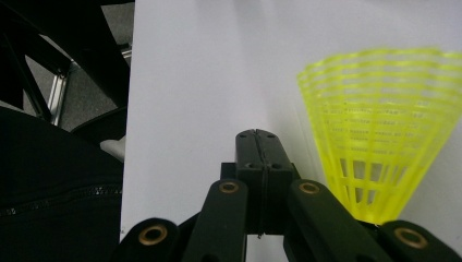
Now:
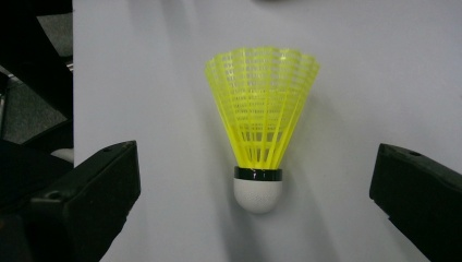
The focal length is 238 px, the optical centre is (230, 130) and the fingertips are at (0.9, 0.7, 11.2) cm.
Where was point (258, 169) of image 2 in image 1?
[369, 222]
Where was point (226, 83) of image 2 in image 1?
[338, 98]
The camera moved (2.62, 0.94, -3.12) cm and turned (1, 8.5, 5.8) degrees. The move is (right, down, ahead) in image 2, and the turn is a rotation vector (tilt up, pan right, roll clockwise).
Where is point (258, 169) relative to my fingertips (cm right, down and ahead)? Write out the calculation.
Same point in image 1: (369, 222)
Lens distortion: small
With the camera's turn undone = (369, 222) rotated by (-1, -8.5, -5.8) degrees = (334, 208)
Shift in x = 334 - 258 = 76 px
Pixels from centre = 334 - 230 = 104 px
Depth = (focal length * move right - pixels from centre * move ahead) / shift = (238 * 2.62 - 104 * (-3.12)) / 76 = (623.56 - (-324.48)) / 76 = 948.04 / 76 = 12.5 cm
Right of the camera = (x - centre x) * depth / focal length = (258 - 230) * 12.5 / 238 = 1.5 cm
Down from the camera = (y - centre y) * depth / focal length = (169 - 130) * 12.5 / 238 = 2.0 cm
Offset = (right, down, depth) - fingertips = (1.5, 2.0, 12.5) - (0.9, 0.7, 11.2) = (0.6, 1.3, 1.3) cm
Would the fingertips close on that exact spot? maybe
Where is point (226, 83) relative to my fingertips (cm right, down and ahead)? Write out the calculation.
Same point in image 1: (338, 98)
Lens distortion: small
With the camera's turn undone = (338, 98) rotated by (-1, -8.5, -5.8) degrees = (294, 95)
Shift in x = 294 - 226 = 68 px
Pixels from centre = 294 - 230 = 64 px
Depth = (focal length * move right - pixels from centre * move ahead) / shift = (238 * 2.62 - 64 * (-3.12)) / 68 = (623.56 - (-199.68)) / 68 = 823.24 / 68 = 12.1 cm
Right of the camera = (x - centre x) * depth / focal length = (226 - 230) * 12.1 / 238 = -0.2 cm
Down from the camera = (y - centre y) * depth / focal length = (83 - 130) * 12.1 / 238 = -2.4 cm
Offset = (right, down, depth) - fingertips = (-0.2, -2.4, 12.1) - (0.9, 0.7, 11.2) = (-1.1, -3.1, 0.9) cm
Would the fingertips close on that exact spot? no
